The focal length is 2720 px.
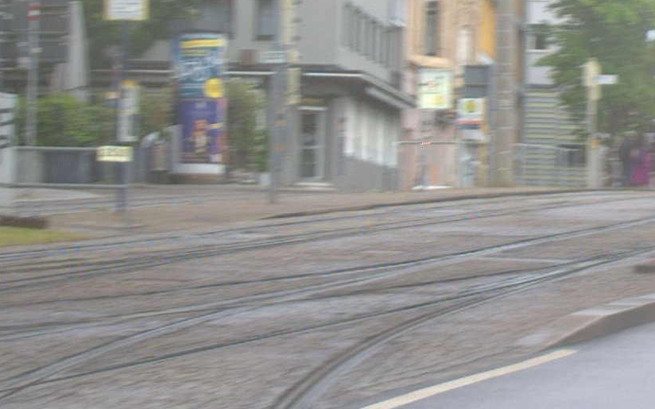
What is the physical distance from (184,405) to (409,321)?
5.56 m

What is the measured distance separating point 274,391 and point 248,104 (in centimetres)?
5625

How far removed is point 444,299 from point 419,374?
19.2 feet

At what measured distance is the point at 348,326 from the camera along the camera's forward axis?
18287 mm

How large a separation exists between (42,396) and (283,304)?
6.76 meters

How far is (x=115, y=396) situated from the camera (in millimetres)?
13542

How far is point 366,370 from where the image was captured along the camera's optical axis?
1529cm

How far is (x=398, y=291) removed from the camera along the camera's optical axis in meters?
21.9

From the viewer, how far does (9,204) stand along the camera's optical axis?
3123cm

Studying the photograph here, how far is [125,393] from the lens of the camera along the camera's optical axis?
45.0ft

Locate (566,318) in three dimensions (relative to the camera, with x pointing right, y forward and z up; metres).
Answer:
(1.65, 18.77, -0.79)

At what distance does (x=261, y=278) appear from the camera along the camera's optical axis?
2349 cm

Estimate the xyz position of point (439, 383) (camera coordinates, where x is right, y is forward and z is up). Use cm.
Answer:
(60, 1462, -95)

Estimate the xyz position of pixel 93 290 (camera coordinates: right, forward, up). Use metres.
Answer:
(-1.88, 21.98, -0.68)

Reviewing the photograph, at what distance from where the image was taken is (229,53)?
69.5m

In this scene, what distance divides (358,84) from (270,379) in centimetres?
6332

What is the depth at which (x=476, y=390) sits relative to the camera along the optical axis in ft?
46.4
